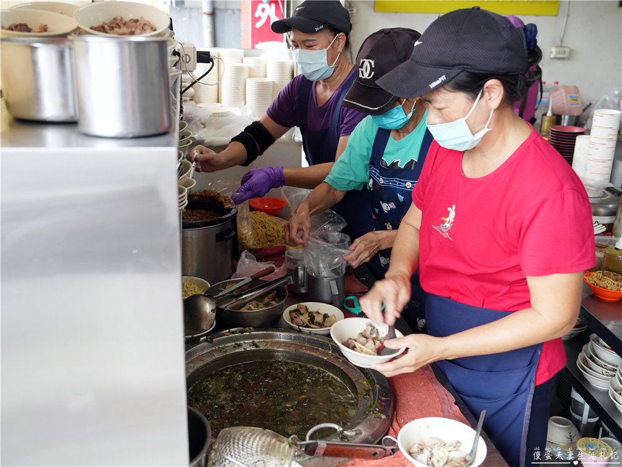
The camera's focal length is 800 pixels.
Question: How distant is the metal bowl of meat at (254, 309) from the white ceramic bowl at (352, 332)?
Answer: 0.27 meters

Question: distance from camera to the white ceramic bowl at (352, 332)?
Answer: 1.72 meters

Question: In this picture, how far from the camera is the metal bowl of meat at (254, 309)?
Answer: 1.87 meters

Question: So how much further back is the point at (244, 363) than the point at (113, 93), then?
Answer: 0.60 meters

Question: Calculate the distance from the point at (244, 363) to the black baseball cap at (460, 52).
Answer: 0.80 meters

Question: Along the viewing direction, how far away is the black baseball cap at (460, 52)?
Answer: 1.45 meters

